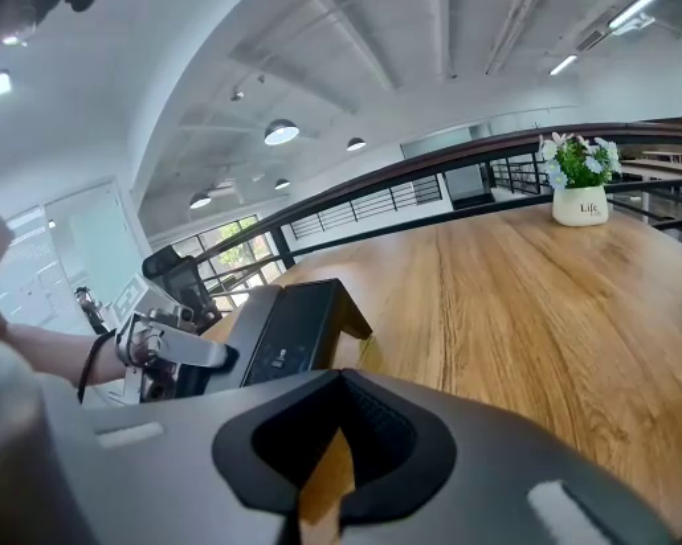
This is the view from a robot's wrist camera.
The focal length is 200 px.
Compare the depth of the spot at pixel <346, 102> and the spot at pixel <184, 144>. Which is farther?
[A] the spot at pixel <184, 144> [B] the spot at pixel <346, 102>
B

What's the z-distance of the spot at pixel <487, 109> from the camera?
[A] 0.76m [B] 7.94m [C] 3.63m [D] 1.66m
C

Check whether the spot at pixel <207, 336> lies at a greater depth than the spot at pixel <388, 93>.
[A] No [B] Yes
A

If I'm looking through this camera, how far away is the spot at pixel <358, 293>?
[A] 0.12m [B] 0.21m [C] 0.37m [D] 0.07m
C

Report the point-to-point distance between the spot at pixel <487, 109> and the spot at pixel <388, 93>.
[A] 1.29m [B] 5.66m [C] 2.70m [D] 11.88m
C

